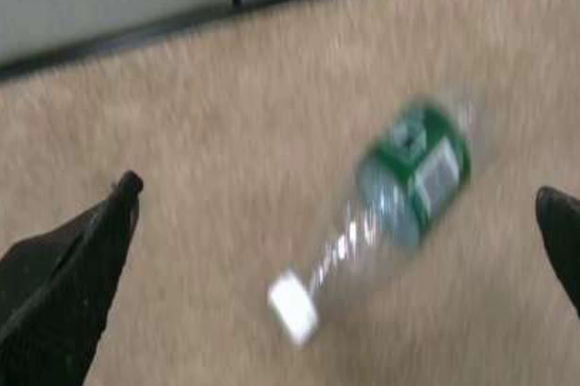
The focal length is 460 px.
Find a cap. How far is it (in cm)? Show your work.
Position in the image: (289, 296)
Endpoints: (278, 318), (310, 298)
Apparent size = √((310 − 278)² + (318 − 298)²) = 38 px
Real size ≈ 2.1 cm
Distance = focal length × real size ÷ apparent size = 460 × 2.1 ÷ 38 = 25.4 cm
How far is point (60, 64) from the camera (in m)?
0.409
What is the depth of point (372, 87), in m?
0.369
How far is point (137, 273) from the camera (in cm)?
31.5
